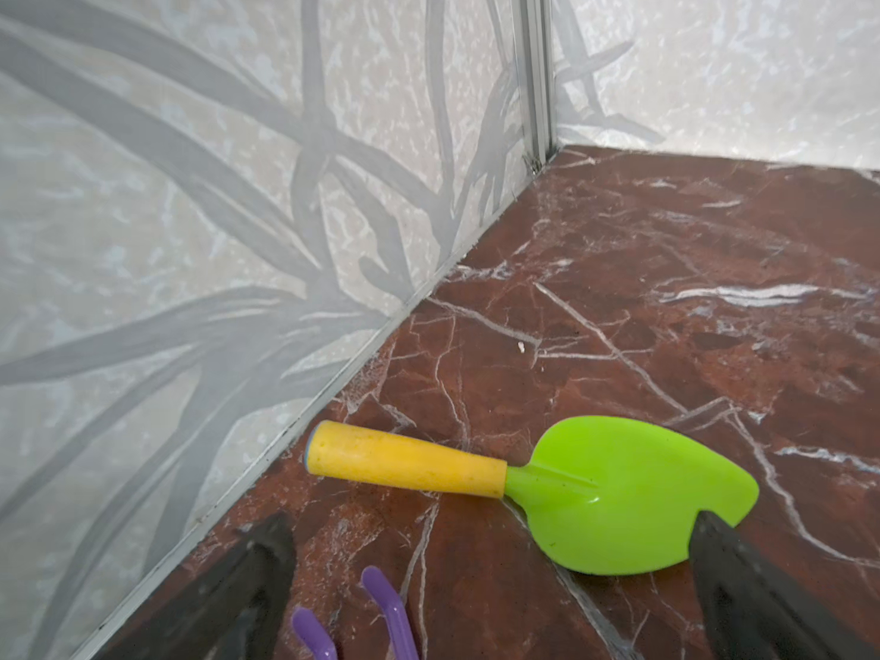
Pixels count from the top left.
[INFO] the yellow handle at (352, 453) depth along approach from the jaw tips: 3 in
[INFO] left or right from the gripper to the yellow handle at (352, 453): left
